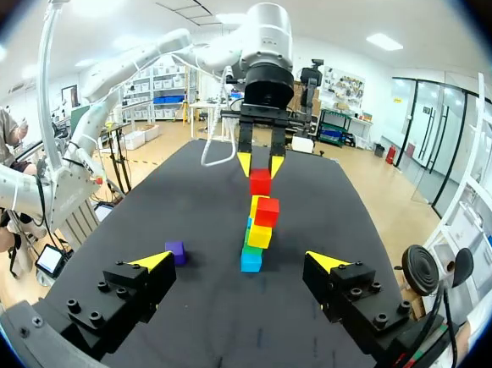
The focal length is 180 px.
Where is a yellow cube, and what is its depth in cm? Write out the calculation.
Pixel: (260, 236)
Opposite edges: (250, 232), (270, 238)
Apparent size = √((270 − 250)² + (238 − 232)²) = 21 px
Actual size ≈ 3.0 cm
Distance = focal length × actual size ÷ apparent size = 180 × 3.0 ÷ 21 = 25.7 cm
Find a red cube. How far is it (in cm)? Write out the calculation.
Pixel: (268, 211)
Opposite edges: (265, 226), (269, 198)
Apparent size = √((269 − 265)² + (226 − 198)²) = 28 px
Actual size ≈ 4.0 cm
Distance = focal length × actual size ÷ apparent size = 180 × 4.0 ÷ 28 = 25.7 cm
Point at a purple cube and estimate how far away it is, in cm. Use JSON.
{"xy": [171, 246], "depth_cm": 27.1}
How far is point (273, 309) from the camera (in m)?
0.225
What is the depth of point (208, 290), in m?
0.244
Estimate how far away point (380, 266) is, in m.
0.284
